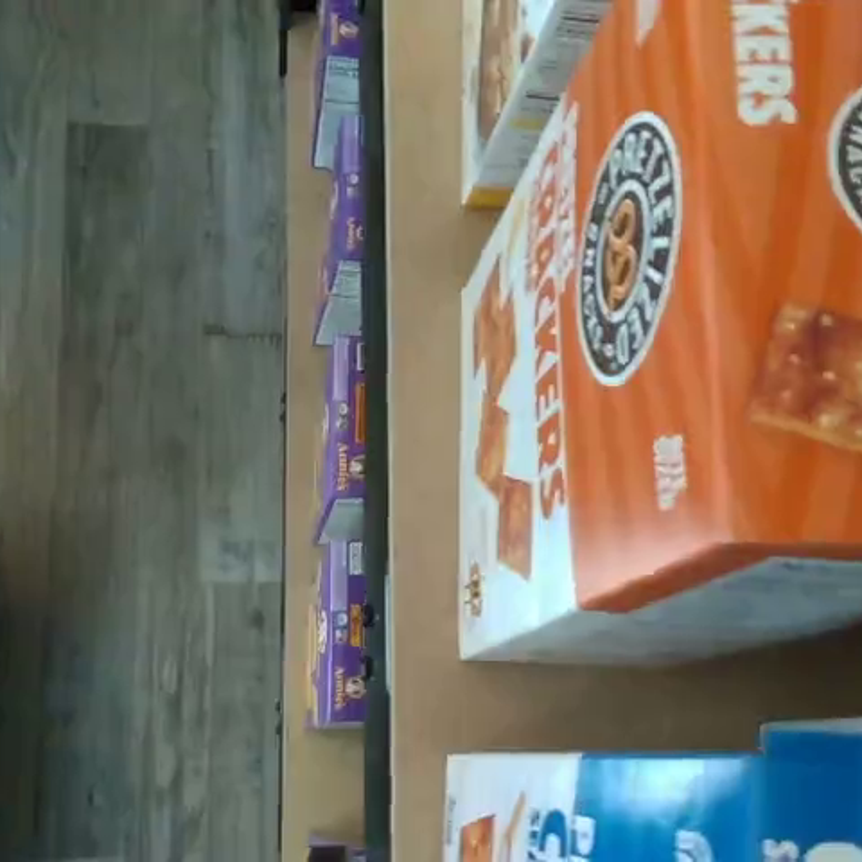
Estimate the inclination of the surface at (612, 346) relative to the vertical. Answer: Roughly 4 deg.
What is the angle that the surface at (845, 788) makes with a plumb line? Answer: Roughly 87 deg.
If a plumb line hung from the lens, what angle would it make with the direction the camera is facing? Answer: Roughly 19 deg.
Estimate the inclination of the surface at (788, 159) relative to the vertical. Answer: Roughly 85 deg.
